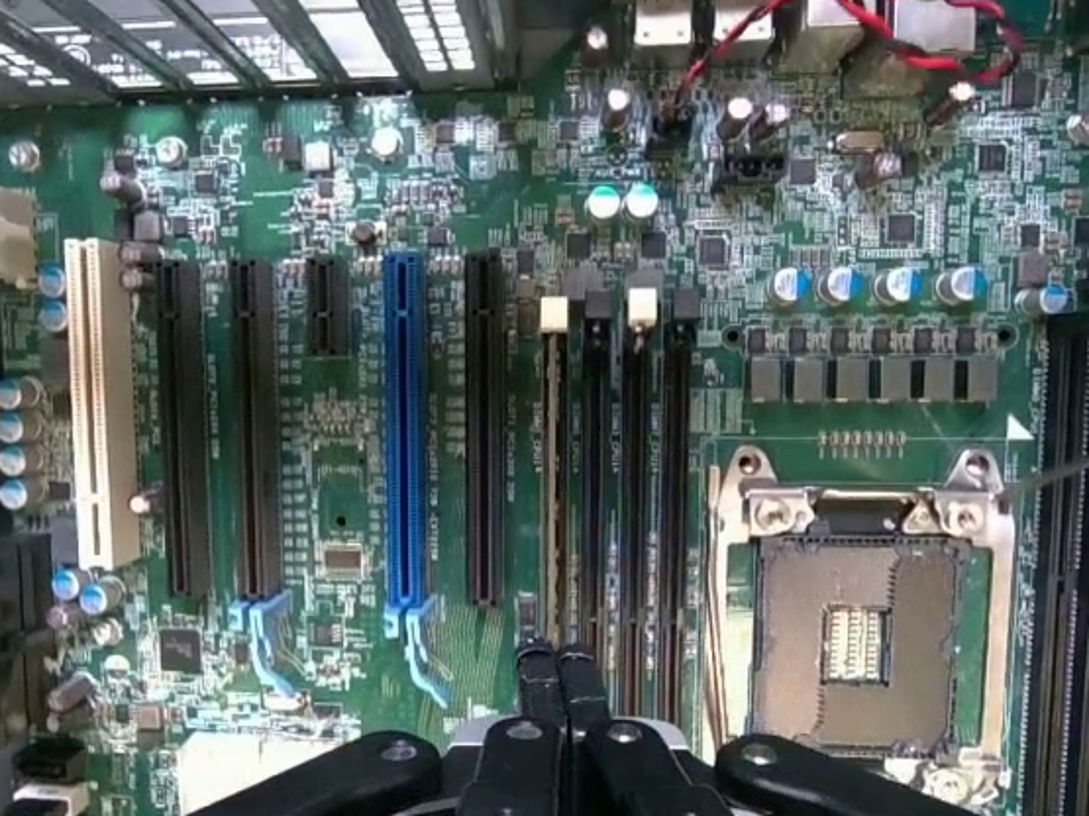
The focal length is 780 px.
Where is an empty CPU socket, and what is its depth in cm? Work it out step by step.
Pixel: (862, 636)
Opposite edges: (759, 640), (949, 650)
Span in pixels = sqrt((949 - 759)^2 + (650 - 640)^2) = 190 px
True span ≈ 4.8 cm
Distance from the camera = focal length * true span / span in pixels = 780 * 4.8 / 190 = 19.7 cm
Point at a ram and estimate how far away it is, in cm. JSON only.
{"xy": [550, 487], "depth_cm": 20.0}
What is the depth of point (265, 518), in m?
0.21
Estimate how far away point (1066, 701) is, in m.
0.19
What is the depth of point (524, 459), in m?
0.20
